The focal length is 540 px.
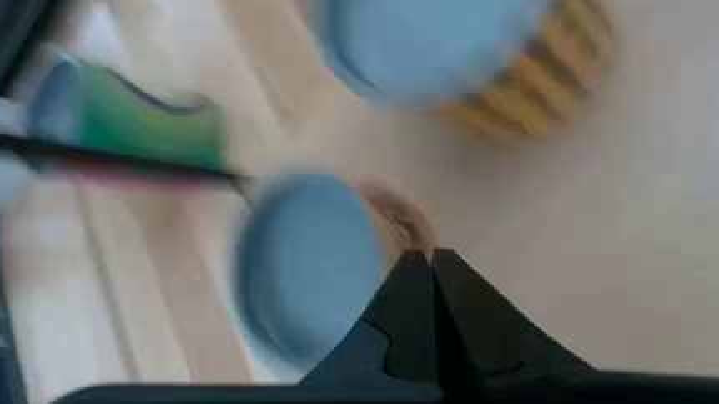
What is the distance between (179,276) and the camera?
1.053 ft

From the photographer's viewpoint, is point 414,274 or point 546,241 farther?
point 546,241

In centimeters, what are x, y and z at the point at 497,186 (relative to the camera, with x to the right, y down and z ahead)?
(4.2, -0.5, 16.3)

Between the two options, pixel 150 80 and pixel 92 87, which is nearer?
pixel 92 87

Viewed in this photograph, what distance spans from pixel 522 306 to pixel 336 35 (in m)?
0.09

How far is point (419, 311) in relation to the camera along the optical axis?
7.9 cm

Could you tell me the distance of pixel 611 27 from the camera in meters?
0.15

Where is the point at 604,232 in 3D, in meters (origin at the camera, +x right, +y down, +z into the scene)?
(0.066, 0.008, 0.145)

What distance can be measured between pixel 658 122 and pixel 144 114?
0.23 metres

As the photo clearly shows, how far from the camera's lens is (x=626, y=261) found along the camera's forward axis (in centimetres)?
14.2

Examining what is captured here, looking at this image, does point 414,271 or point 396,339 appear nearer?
point 396,339

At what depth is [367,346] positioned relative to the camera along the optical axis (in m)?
0.07

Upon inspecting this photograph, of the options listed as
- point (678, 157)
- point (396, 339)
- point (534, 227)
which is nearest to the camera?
point (396, 339)

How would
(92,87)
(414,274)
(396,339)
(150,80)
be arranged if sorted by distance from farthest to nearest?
(150,80), (92,87), (414,274), (396,339)

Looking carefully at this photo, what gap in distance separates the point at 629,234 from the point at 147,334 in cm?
28.9

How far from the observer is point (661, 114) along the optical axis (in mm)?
138

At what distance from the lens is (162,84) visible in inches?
13.48

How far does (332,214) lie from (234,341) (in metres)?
0.16

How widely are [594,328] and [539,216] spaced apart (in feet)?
0.11

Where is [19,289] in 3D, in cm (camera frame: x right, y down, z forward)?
(-27.4, 7.1, 44.1)

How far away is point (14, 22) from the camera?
0.47 meters

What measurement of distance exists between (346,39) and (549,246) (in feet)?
0.26

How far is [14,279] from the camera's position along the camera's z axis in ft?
1.46
